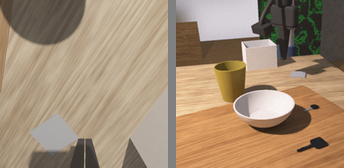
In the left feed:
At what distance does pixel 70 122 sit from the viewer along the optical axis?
0.554 feet

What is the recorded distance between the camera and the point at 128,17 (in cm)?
13.8

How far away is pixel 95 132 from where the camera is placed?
17.4cm

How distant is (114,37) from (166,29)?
0.06 meters

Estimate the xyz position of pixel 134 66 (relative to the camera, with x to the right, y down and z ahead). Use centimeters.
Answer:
(6.3, -2.1, 15.2)

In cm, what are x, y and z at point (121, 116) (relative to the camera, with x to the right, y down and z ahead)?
(5.2, 4.5, 16.9)

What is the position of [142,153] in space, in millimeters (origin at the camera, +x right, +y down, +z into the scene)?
(69, 82, 147)

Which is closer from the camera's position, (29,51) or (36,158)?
(29,51)

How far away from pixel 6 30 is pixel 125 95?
161 mm

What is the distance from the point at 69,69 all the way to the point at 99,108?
66mm

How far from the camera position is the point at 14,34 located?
13.8 cm

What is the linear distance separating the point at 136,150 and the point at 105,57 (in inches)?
5.73

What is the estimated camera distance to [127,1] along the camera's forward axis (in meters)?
0.13

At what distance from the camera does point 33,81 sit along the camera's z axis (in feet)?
0.50

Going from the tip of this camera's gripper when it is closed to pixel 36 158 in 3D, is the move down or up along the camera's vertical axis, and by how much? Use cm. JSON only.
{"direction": "down", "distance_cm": 5.2}

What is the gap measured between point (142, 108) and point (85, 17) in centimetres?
13.5

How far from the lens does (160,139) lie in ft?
0.44

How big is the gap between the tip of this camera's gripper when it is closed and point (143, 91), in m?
0.10

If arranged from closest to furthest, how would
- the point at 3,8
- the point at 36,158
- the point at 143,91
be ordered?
the point at 3,8, the point at 143,91, the point at 36,158

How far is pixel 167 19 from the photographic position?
0.458 ft

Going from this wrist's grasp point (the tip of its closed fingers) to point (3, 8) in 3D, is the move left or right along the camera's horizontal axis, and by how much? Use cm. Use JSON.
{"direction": "left", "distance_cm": 8.6}

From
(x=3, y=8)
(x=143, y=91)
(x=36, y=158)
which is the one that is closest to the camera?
(x=3, y=8)

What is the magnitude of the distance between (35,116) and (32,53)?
8.2 centimetres

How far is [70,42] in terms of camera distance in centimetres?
14.3

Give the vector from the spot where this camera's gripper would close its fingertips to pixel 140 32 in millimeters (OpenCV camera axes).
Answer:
(64, -116, 23)

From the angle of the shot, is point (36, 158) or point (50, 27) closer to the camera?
point (50, 27)
